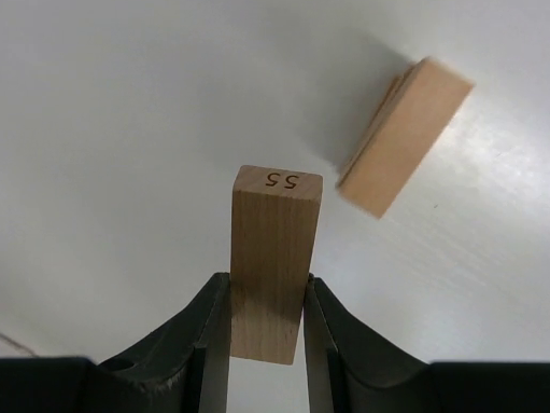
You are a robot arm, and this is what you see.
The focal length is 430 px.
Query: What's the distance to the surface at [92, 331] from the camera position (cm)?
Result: approx. 38.6 centimetres
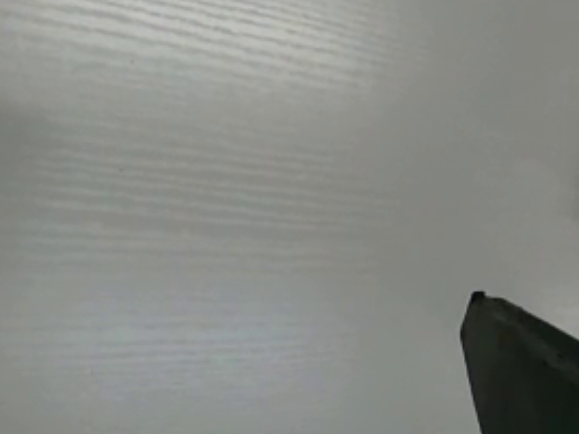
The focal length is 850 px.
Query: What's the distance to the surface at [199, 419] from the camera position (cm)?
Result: approx. 31.7 centimetres
